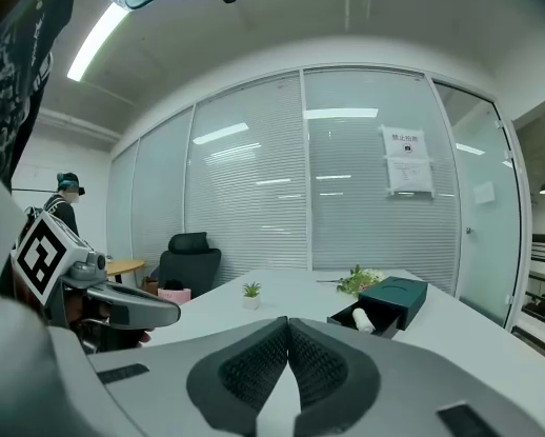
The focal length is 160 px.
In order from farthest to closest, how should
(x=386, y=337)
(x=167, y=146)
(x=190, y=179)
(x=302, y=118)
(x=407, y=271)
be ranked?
(x=167, y=146) > (x=190, y=179) > (x=302, y=118) > (x=407, y=271) > (x=386, y=337)

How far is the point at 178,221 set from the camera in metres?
1.434

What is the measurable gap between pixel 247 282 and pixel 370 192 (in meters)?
0.948

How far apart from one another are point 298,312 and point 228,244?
890 mm

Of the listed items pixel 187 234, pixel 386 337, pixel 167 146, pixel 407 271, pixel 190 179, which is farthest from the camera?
pixel 167 146

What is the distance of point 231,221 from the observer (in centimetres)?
123.2

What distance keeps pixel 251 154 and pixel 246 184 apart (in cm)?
25.1

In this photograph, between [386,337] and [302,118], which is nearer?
[386,337]

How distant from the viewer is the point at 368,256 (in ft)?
2.956

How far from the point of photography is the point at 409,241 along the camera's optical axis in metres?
0.819

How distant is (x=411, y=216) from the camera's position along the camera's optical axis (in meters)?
0.830

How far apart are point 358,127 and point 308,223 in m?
0.792

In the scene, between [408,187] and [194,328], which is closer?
[194,328]

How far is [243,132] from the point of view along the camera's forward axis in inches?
50.56

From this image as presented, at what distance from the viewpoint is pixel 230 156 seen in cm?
129.7

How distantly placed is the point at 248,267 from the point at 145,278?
0.963 m

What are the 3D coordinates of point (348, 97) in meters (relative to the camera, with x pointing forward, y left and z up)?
(1.034, -0.569, 0.973)

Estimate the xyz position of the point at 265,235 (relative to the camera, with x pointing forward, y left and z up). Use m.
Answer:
(1.132, 0.050, -0.120)

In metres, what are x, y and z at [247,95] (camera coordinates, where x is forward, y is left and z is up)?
(1.327, 0.245, 1.156)

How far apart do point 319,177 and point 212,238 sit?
0.962 meters

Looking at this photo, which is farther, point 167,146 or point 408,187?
point 167,146

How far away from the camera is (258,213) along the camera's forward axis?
1.166 meters

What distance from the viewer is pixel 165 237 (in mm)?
1485
